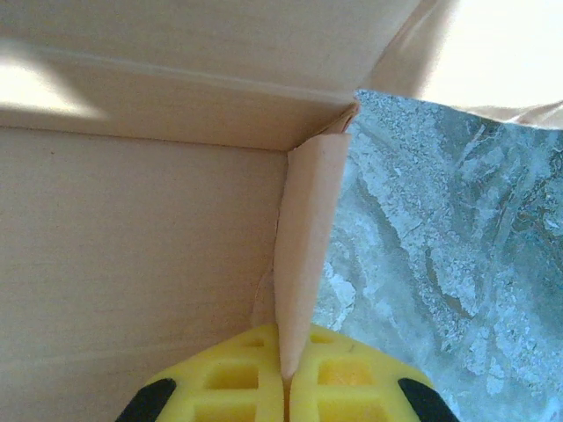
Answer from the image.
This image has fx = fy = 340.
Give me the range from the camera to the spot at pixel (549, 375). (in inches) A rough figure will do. 6 inches.
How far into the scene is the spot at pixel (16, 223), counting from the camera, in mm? 80 millimeters.
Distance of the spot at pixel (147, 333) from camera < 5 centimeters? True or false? False.
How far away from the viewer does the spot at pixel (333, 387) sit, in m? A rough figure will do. 0.06 meters.
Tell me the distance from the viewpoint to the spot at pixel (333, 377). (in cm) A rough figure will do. 7 centimeters.
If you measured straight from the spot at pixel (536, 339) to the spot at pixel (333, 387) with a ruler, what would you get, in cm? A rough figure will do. 15 centimeters.
